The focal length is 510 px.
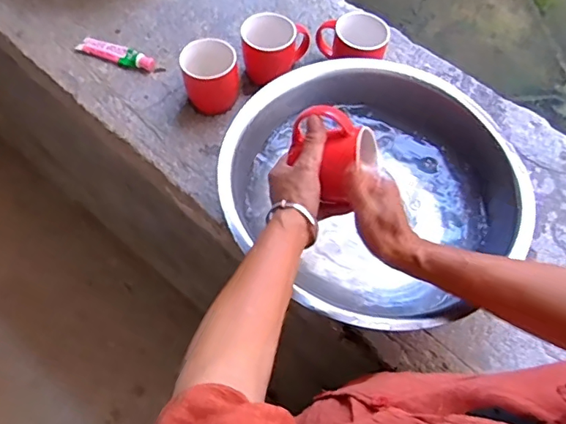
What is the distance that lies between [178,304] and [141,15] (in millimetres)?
799

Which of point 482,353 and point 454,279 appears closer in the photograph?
point 454,279

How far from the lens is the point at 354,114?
714 millimetres

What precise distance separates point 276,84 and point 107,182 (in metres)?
0.511

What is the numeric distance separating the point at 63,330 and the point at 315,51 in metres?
1.025

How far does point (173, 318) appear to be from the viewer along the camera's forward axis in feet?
4.547

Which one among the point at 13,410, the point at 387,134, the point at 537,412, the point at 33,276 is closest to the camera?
the point at 537,412

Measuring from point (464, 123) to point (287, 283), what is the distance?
1.192ft

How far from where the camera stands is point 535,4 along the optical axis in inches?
88.30

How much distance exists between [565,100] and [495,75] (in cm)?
28.5

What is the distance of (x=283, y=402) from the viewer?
4.189 ft

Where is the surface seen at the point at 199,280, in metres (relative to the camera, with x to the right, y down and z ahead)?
(-0.180, 0.148, 1.101)

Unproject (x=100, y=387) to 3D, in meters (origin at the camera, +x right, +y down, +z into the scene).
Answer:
(-0.466, 0.450, 1.305)

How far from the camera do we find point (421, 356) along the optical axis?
60.3 cm

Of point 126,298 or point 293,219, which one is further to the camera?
point 126,298

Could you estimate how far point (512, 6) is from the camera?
7.332 feet

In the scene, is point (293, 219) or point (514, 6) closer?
point (293, 219)

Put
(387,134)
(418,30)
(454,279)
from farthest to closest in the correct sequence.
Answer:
1. (418,30)
2. (387,134)
3. (454,279)

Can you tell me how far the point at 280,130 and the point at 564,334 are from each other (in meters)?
0.402

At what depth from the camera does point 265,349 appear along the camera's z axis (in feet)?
1.316

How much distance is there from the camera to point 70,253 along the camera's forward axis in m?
1.479

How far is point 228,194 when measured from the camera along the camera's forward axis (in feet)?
1.869

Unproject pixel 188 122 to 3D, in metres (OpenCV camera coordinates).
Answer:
(-0.140, -0.133, 0.754)
